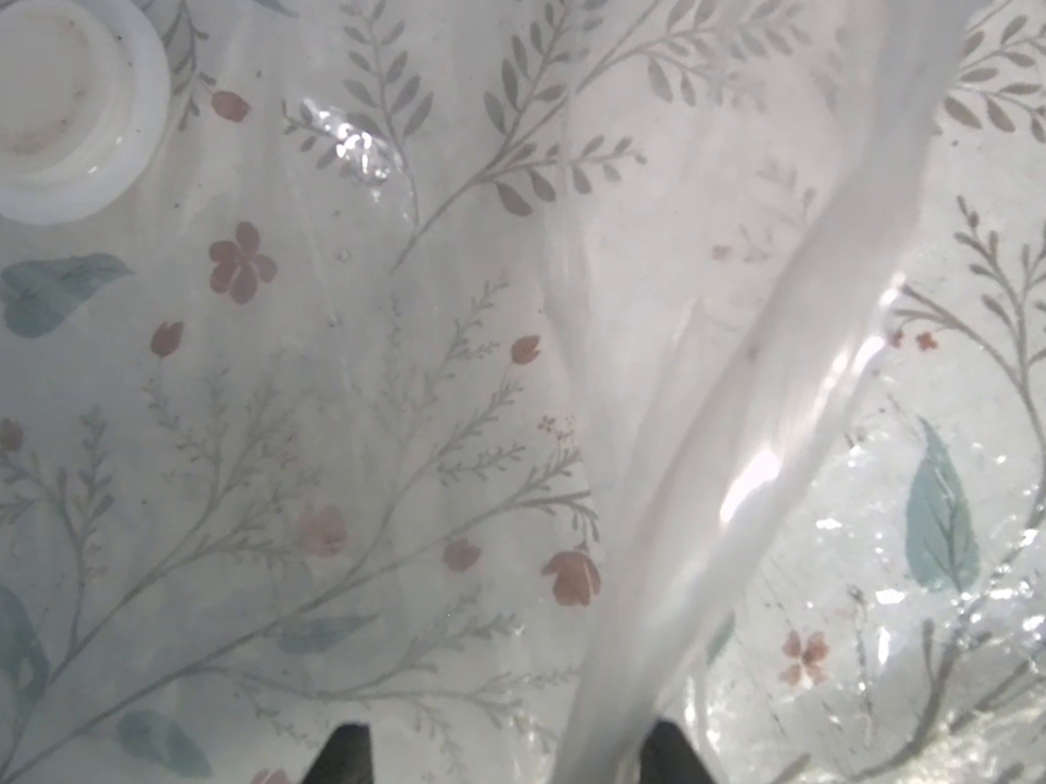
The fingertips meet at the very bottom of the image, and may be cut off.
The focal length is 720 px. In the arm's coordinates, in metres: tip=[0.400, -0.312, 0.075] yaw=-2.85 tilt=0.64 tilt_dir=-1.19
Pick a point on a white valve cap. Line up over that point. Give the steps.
White valve cap: at (62, 105)
Spot straight below the gripper: (517, 656)
Gap right in the image ≈ -0.105 m
Gap up in the image ≈ 0.116 m
Image right, in the arm's axes = (cos(yaw), sin(yaw)) = (cos(-2.85), sin(-2.85)) = (-0.958, -0.287)
Image up, in the arm's axes = (-sin(yaw), cos(yaw)) = (0.287, -0.958)
Move = gap right × image right + gap up × image up = -0.105 × (-0.958, -0.287) + 0.116 × (0.287, -0.958) = (0.134, -0.081) m
New position = tip + move = (0.400, -0.312) + (0.134, -0.081) = (0.534, -0.393) m
Distance to move = √(0.134² + (-0.081)²) = 0.157 m
Lined up to begin with (within 0.02 m)? 0.157 ≥ 0.02, so no
